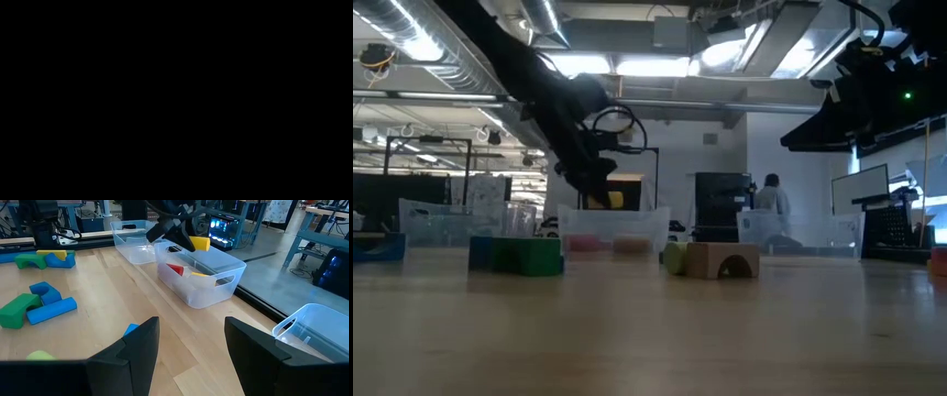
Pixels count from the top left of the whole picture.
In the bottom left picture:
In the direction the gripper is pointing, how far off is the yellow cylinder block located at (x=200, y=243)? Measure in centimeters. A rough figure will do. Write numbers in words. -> Thirty-three centimetres.
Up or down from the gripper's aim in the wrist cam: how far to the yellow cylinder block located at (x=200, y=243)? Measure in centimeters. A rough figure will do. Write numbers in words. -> Up: three centimetres.
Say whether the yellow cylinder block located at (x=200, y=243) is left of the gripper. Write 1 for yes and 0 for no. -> 0
